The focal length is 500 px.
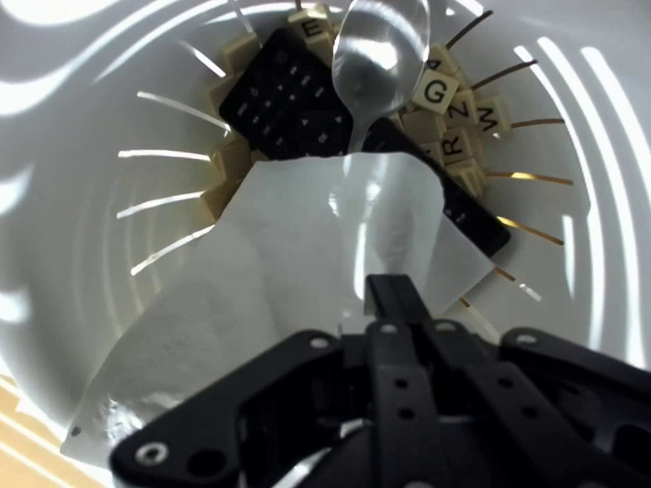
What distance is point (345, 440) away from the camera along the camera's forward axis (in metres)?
0.092

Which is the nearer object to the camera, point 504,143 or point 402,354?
point 402,354

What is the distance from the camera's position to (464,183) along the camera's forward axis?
0.899 ft

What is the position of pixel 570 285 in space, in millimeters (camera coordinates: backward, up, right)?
(-227, -19, 109)

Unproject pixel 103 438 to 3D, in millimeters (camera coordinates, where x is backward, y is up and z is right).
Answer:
(-155, -62, -71)

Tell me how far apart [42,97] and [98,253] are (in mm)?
83

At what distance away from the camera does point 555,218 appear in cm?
24.1

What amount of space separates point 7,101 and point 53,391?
0.359 ft

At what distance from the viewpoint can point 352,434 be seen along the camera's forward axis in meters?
0.093

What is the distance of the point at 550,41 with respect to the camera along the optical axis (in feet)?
0.666

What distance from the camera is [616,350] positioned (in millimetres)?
197

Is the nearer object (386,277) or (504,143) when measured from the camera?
(386,277)

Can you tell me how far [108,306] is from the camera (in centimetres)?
23.2

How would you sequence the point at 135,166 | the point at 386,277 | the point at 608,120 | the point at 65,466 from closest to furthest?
the point at 386,277 → the point at 608,120 → the point at 135,166 → the point at 65,466

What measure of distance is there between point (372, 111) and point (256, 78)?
0.196 feet

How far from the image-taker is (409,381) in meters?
0.098

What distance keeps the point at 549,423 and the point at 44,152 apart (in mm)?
181

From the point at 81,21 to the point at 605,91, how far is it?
0.188m

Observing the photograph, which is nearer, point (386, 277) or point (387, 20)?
point (386, 277)

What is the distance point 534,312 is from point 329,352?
16.4 centimetres

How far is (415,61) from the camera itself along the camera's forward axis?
22.7cm

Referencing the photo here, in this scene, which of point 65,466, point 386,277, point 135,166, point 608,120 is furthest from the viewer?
point 65,466

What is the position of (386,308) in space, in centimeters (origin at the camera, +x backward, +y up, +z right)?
(-14.1, -1.8, 1.7)
